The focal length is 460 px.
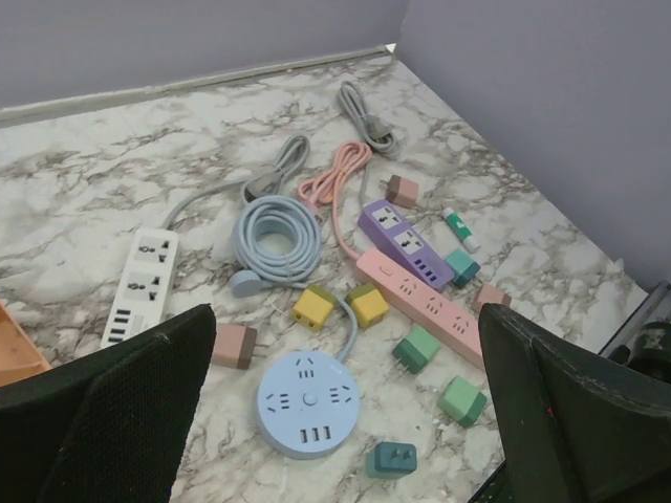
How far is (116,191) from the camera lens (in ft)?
1.977

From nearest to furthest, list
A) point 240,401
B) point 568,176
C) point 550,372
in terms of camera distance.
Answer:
point 550,372, point 240,401, point 568,176

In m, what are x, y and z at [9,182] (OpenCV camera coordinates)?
(-0.389, -0.082, 0.571)

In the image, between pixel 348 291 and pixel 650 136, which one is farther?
pixel 650 136

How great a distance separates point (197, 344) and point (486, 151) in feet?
2.752

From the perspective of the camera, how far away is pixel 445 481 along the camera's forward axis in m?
0.484

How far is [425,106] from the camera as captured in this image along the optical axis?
0.906 m

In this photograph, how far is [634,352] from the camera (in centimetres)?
51.2

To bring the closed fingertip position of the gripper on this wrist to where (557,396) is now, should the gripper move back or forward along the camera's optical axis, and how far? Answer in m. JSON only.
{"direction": "back", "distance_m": 0.061}

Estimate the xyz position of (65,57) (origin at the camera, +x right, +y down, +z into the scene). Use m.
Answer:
(-0.362, -0.262, 0.638)

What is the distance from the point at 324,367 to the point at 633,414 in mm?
451

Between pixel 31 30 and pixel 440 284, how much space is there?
608mm

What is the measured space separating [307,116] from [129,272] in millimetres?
419

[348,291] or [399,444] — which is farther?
[348,291]

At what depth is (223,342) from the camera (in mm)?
492

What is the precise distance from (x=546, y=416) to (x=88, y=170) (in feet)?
2.127

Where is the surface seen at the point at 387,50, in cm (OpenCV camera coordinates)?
(11.6, -44.5, 100.4)

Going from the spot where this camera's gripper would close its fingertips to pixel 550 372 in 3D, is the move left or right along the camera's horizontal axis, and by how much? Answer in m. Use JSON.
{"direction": "right", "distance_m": 0.041}

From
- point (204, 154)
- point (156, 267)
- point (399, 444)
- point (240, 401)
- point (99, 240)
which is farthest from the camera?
point (204, 154)

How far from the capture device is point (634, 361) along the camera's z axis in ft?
1.664

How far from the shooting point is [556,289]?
0.697 m

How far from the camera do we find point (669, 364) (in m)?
0.478

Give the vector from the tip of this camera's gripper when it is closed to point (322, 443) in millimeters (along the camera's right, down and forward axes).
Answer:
(-16, 171, 301)

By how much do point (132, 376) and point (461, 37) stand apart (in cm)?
96.4

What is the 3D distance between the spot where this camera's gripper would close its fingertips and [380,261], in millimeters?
460

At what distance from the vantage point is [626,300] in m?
0.726
